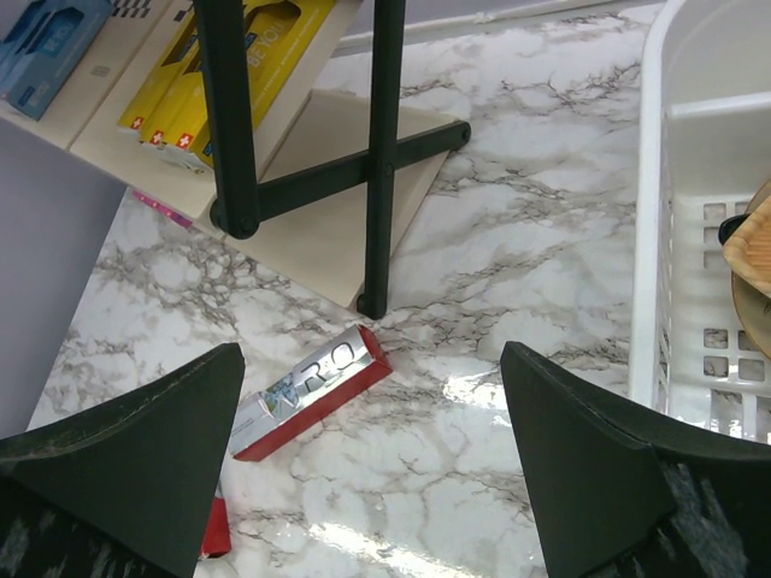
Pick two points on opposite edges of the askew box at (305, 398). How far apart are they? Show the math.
True size ≈ 5.7 cm
Edge pixels: (289, 374), (320, 419)
Apparent size = sqrt((320 - 289)^2 + (419 - 374)^2) = 55 px
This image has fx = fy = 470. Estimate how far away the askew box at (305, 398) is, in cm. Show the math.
Distance = focal length * true size / apparent size = 470 * 5.7 / 55 = 48.7 cm
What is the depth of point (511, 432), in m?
0.41
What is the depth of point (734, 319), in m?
0.36
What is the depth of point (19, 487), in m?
0.06
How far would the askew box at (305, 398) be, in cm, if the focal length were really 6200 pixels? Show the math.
Distance = focal length * true size / apparent size = 6200 * 5.7 / 55 = 642.5 cm
